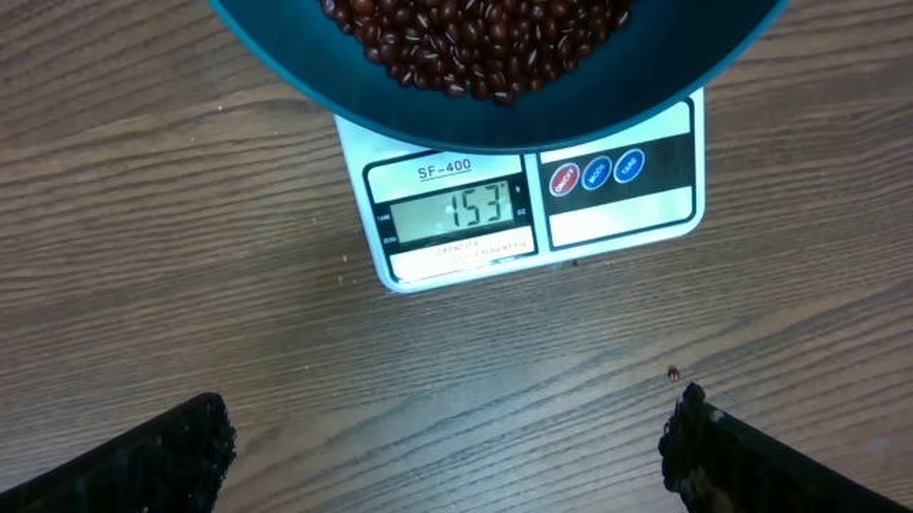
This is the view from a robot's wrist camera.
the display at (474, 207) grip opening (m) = 0.018
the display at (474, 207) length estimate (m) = 0.052
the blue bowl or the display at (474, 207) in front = blue bowl
